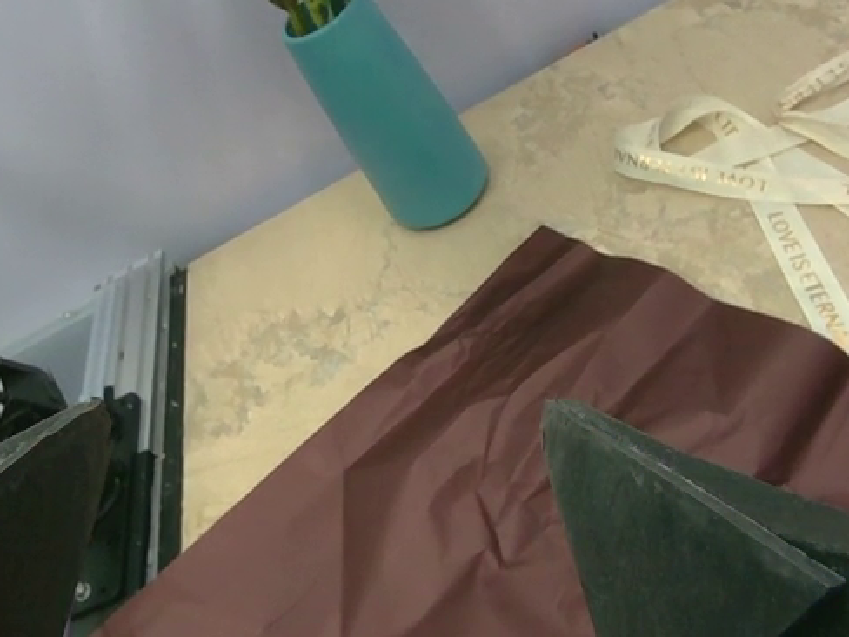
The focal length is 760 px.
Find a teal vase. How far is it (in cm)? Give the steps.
Position in the image: (418, 157)
Edges: (343, 142), (434, 84)
Span in the image = sqrt((434 - 343)^2 + (142 - 84)^2) = 108 px
Physical span ≈ 8.7 cm
Distance = focal length * physical span / span in the image = 760 * 8.7 / 108 = 61.2 cm
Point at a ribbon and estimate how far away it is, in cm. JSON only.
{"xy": [755, 167], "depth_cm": 54.1}
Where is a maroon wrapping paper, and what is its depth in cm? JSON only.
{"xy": [392, 540], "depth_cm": 49.3}
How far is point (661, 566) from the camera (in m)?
0.09
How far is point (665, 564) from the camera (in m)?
0.09
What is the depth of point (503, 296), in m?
0.58
